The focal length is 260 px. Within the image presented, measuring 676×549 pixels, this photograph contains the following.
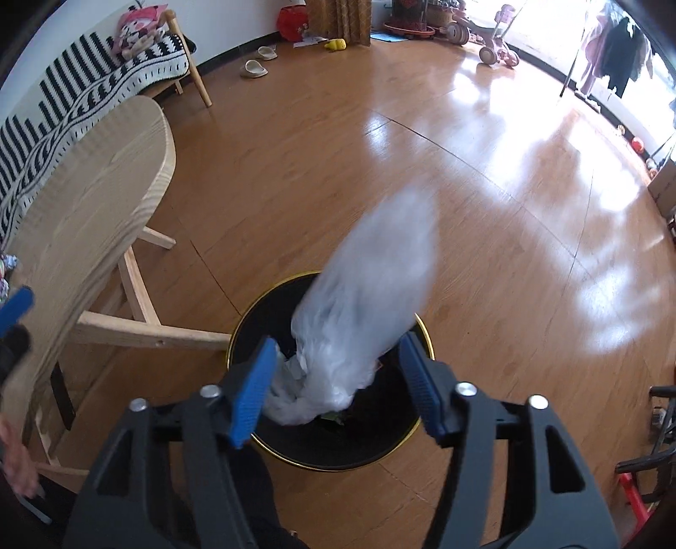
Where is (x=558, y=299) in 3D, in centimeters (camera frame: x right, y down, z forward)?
(61.5, 6.2, 53.3)

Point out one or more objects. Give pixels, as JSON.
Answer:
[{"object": "blurred translucent white plastic bag", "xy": [363, 304]}, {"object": "light wooden table", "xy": [97, 186]}]

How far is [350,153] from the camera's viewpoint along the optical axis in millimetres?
765

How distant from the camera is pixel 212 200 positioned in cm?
73.1

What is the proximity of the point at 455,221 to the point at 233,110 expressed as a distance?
107.4 centimetres

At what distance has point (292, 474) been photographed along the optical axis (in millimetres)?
430

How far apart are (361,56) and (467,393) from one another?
1738mm

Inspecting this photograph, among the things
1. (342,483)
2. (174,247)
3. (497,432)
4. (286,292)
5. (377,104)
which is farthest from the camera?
(377,104)

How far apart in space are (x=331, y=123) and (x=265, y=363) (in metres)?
0.955

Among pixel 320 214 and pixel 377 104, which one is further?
pixel 377 104

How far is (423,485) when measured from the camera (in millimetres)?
399

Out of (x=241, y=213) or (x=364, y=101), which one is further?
(x=364, y=101)

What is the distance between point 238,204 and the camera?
71.3 centimetres

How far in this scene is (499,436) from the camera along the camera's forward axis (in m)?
0.060

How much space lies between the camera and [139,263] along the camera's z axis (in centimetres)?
66.5

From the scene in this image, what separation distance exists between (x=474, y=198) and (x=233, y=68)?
177.1cm

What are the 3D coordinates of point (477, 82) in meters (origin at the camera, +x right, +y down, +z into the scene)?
(0.786, -1.113, 1.007)

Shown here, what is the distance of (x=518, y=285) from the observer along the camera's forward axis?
1.839ft
